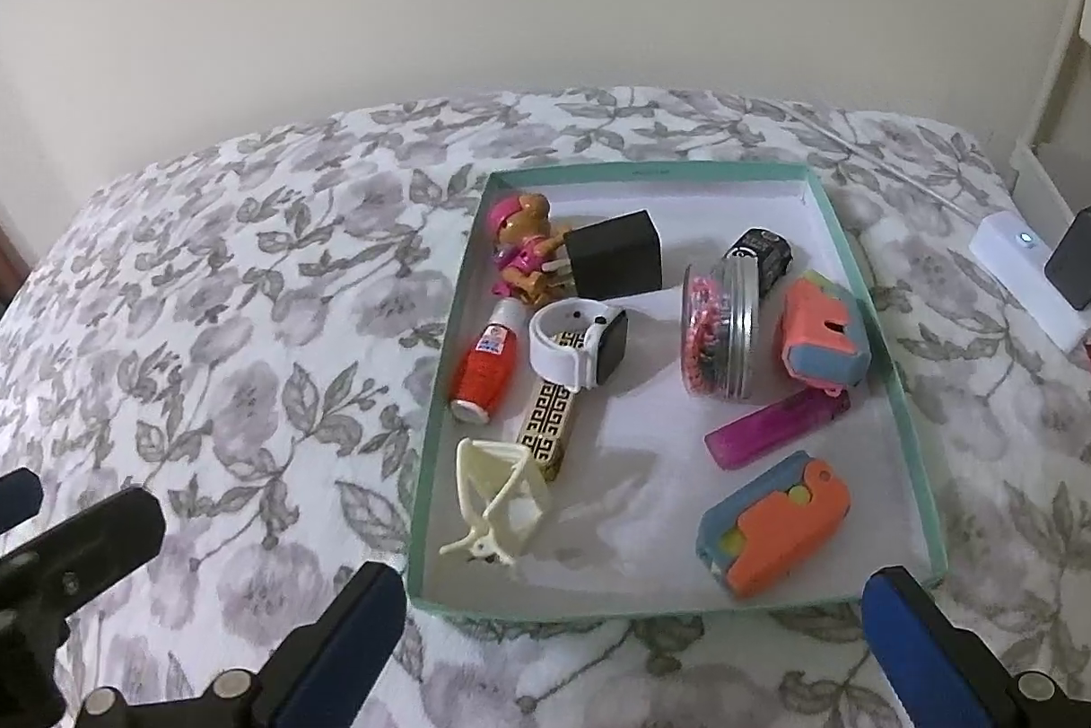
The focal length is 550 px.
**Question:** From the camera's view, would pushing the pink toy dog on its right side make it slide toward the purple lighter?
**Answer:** no

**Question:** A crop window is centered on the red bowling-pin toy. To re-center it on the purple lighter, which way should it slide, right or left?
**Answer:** right

